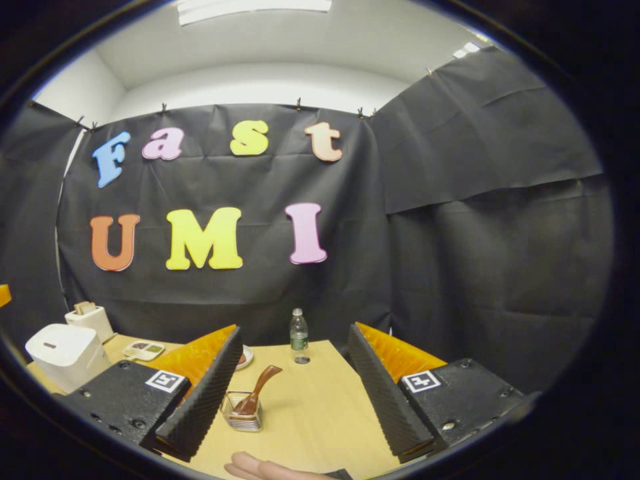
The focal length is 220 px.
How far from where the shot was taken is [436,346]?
721 millimetres

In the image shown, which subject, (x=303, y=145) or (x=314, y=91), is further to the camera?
(x=314, y=91)

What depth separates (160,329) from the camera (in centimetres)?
67.5

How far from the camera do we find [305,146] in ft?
3.186

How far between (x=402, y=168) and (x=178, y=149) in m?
1.090

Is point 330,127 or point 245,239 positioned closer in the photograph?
point 245,239

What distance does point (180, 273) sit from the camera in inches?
29.77

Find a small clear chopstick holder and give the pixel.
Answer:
(241, 419)

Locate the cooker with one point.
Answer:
(63, 351)

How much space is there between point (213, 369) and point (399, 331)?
1.079 meters

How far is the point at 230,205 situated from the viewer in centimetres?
86.3

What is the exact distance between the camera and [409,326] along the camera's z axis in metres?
0.890

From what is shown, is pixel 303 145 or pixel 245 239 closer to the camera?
pixel 245 239

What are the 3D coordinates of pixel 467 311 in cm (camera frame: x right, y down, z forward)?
(56.9, 29.3, 62.2)

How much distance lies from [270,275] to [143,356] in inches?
25.88

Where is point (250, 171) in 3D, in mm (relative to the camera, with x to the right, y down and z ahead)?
(-311, -361, 893)

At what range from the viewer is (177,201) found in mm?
777

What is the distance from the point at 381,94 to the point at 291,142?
1.059 metres

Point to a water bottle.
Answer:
(299,337)

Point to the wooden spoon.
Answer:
(259, 392)

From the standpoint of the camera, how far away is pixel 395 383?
73mm
